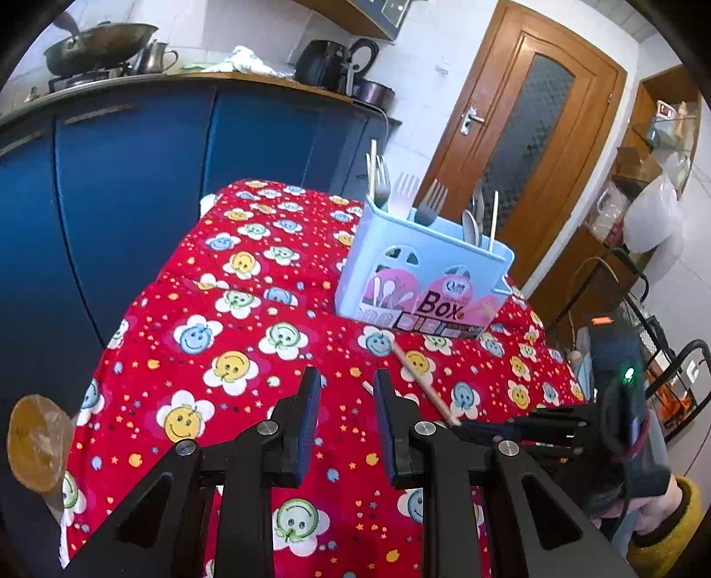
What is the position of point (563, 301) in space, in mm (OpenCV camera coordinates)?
(1011, -15, 1008)

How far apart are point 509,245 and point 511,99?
869 millimetres

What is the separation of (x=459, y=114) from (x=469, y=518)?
1.658 metres

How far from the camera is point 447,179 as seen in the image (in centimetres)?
138.2

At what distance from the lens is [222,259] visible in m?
0.274

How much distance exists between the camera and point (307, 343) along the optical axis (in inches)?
9.02

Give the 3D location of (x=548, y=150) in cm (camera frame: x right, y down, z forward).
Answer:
(108.0, -83.7, 101.8)

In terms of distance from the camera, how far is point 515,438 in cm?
15.9

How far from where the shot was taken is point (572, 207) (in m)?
1.091

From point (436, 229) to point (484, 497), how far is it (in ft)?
0.870

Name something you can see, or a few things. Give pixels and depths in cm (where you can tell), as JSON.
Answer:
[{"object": "wire rack", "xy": [658, 338]}, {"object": "wooden door", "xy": [525, 147], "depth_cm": 108.2}, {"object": "held chopstick", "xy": [422, 378], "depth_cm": 23.2}, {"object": "wok", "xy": [98, 45]}, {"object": "red smiley tablecloth", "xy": [231, 338], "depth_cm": 20.7}, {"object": "light blue utensil box", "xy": [422, 271], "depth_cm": 24.2}]

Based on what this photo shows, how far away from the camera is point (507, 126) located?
106.8cm

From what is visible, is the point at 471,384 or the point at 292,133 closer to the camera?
the point at 471,384

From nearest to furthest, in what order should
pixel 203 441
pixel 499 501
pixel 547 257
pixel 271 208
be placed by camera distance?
pixel 499 501 < pixel 203 441 < pixel 271 208 < pixel 547 257

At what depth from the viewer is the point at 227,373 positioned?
184 mm

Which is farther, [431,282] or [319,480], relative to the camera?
[431,282]

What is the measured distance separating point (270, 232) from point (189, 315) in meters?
0.172

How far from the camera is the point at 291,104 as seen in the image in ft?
2.130
